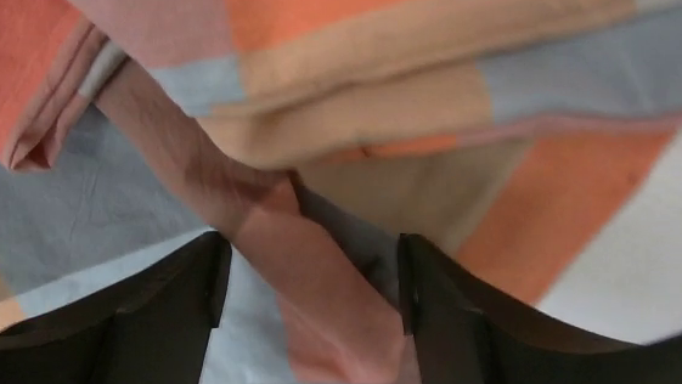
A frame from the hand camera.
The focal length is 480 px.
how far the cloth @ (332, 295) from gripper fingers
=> 0.017 m
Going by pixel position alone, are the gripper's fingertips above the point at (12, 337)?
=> yes
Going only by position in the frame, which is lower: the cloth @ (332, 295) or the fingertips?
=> the cloth @ (332, 295)
